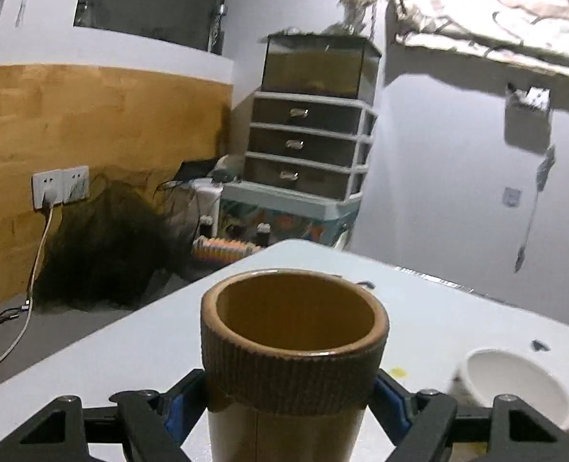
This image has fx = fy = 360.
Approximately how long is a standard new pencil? A standard new pencil is approximately 19 centimetres long.
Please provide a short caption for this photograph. Gripper at a brown cup over a white table
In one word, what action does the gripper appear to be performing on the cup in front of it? Grasping
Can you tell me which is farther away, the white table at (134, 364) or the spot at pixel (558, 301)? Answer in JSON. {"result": "spot at pixel (558, 301)"}
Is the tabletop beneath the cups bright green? No, it is white.
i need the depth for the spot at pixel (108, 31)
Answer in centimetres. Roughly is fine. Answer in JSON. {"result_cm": 81}
